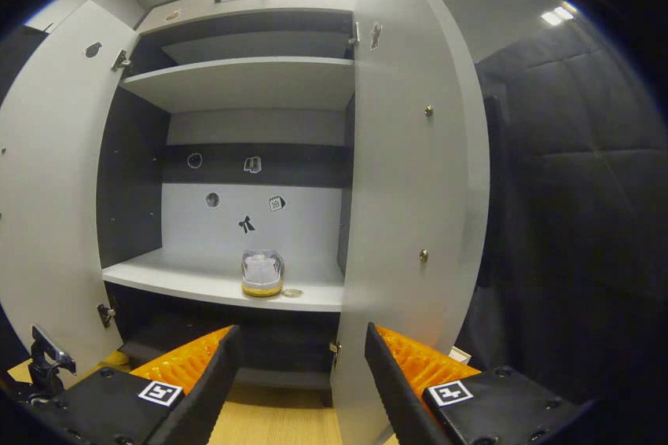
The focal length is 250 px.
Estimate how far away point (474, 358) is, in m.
0.690
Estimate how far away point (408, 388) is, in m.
0.072
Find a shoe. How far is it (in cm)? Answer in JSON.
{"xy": [260, 262], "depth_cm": 39.1}
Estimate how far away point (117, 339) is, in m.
0.364
